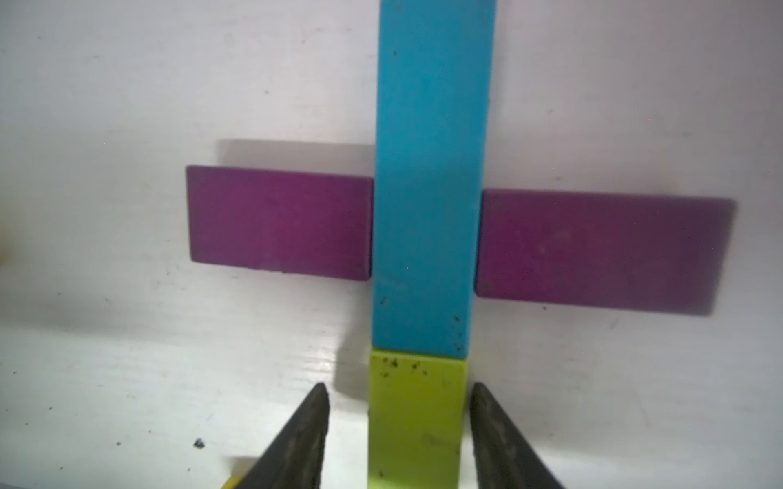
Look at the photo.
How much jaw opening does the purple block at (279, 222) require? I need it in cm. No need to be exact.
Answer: 3
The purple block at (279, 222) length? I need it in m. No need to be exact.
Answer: 0.05
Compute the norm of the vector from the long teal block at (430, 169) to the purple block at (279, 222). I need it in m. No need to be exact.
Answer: 0.04
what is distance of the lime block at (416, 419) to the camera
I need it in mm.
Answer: 79
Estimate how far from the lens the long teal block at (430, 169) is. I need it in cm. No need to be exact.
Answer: 7
